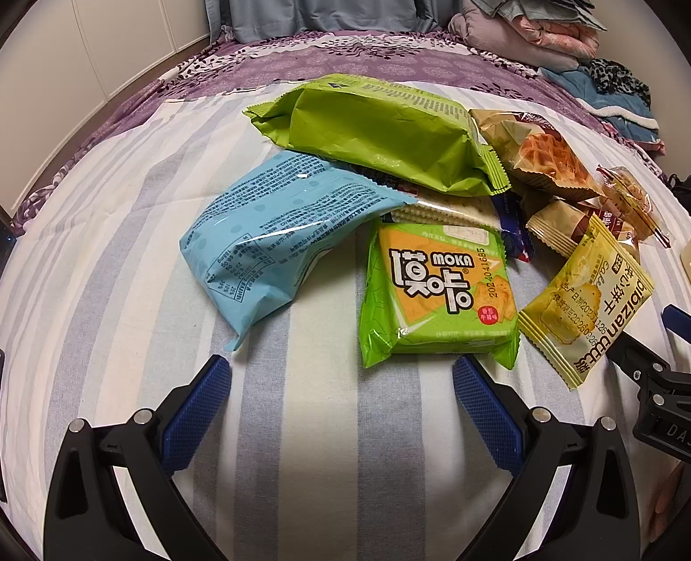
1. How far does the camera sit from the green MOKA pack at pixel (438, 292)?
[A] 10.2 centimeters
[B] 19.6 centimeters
[A]
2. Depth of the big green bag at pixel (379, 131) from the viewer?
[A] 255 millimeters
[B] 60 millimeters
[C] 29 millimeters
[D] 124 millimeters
[D]
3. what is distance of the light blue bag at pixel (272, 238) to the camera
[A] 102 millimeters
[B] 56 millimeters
[A]
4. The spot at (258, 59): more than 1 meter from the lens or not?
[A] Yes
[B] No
[B]
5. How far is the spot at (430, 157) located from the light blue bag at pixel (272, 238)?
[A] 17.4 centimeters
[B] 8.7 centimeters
[B]
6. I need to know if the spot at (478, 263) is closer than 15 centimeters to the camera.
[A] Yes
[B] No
[A]
